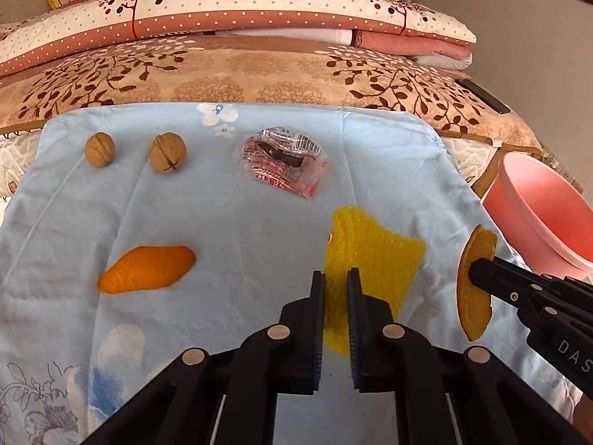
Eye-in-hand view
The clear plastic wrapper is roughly 76mm across.
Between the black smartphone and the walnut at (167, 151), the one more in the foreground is the walnut.
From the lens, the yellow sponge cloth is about 138mm away.
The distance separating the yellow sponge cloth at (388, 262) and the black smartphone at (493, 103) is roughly 628mm.
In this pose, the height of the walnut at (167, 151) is 31mm.
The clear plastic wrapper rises 27mm from the work surface.
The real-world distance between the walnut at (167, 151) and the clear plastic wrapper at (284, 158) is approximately 103mm.
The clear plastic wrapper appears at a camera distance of 238mm.
